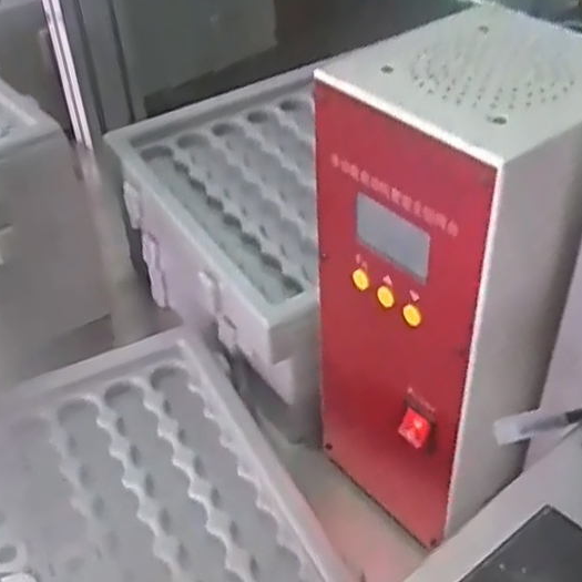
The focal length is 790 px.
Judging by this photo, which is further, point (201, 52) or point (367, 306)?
point (201, 52)

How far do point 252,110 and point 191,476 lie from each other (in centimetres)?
36.8

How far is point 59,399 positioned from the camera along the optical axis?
59.2 centimetres

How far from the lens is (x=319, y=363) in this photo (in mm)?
539

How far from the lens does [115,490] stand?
1.739 feet

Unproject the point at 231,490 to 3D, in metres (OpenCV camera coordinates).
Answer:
(-0.040, 0.132, 0.522)

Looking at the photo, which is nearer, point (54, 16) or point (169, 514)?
point (169, 514)

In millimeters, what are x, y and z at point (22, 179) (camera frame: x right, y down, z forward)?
(-205, -85, 608)

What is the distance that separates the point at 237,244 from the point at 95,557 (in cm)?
25.1

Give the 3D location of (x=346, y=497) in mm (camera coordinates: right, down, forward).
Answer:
(44, 164, 626)

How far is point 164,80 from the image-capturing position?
1211 mm

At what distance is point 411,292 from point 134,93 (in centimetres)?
90.0

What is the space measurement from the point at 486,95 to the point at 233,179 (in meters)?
0.350

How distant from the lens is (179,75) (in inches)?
47.97

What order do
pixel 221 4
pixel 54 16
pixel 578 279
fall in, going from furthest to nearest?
1. pixel 221 4
2. pixel 54 16
3. pixel 578 279

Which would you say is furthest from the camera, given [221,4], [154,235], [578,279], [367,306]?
[221,4]

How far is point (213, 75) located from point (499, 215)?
97.9 cm

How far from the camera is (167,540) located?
495 millimetres

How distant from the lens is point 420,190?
368mm

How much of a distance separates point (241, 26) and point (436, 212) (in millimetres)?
931

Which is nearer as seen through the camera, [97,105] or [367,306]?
[367,306]

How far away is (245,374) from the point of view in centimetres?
63.3

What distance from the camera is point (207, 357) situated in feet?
2.255
